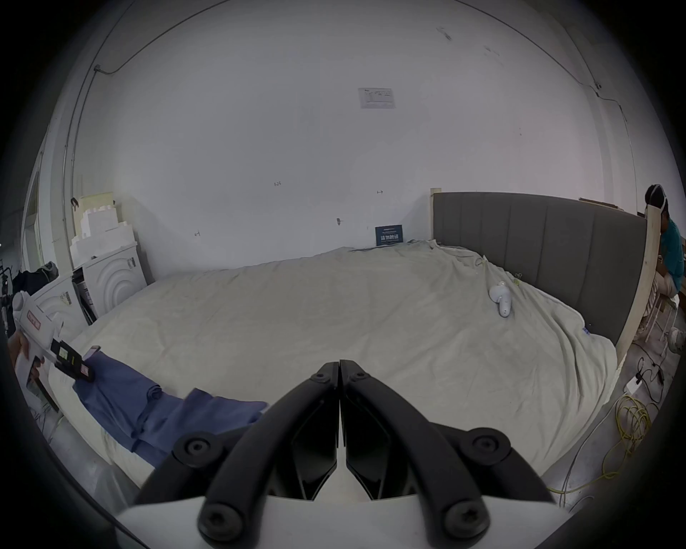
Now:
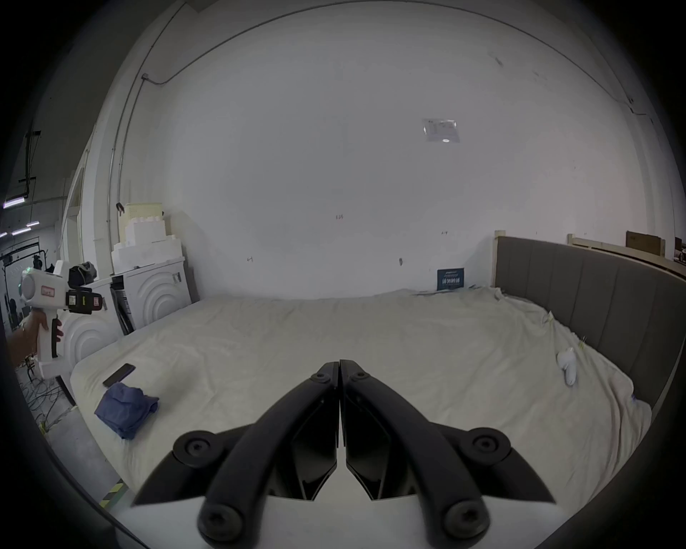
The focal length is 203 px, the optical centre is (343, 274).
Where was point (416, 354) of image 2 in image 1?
[343, 294]
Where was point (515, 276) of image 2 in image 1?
[448, 226]
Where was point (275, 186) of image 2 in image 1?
[217, 160]
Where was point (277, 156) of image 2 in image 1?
[219, 131]
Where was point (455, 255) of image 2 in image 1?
[391, 212]
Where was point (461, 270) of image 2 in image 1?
[399, 227]
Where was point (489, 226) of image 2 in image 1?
[424, 185]
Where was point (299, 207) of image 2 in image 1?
[240, 177]
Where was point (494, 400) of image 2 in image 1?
[416, 327]
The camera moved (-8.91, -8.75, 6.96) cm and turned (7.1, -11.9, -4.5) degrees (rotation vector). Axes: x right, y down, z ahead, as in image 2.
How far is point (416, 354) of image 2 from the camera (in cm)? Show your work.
Match in image 1: (343, 294)
Lens distortion: too large to triangulate
Depth ≈ 53.9 cm
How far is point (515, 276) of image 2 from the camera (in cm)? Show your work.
Match in image 1: (448, 226)
Lens distortion: too large to triangulate
Depth ≈ 75.7 cm
